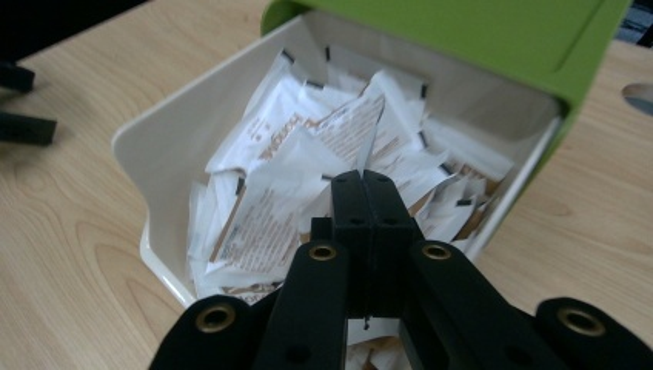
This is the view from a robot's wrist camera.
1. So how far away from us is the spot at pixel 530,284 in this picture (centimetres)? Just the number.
20.6
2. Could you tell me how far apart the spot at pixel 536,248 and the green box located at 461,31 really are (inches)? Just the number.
6.1
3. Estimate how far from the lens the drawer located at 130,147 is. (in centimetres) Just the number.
14.3
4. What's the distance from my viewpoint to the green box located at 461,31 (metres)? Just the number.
0.145
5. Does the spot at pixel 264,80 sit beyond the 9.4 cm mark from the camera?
yes
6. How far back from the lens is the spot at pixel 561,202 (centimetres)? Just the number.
24.0
